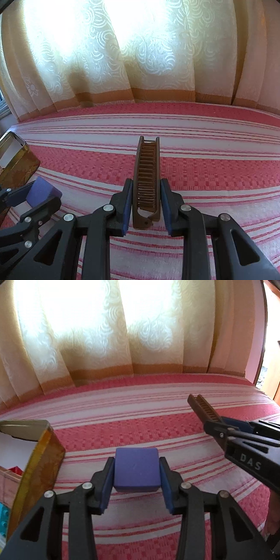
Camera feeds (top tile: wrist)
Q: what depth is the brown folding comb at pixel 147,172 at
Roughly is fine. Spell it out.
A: Twelve centimetres.
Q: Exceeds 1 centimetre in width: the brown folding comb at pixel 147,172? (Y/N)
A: Y.
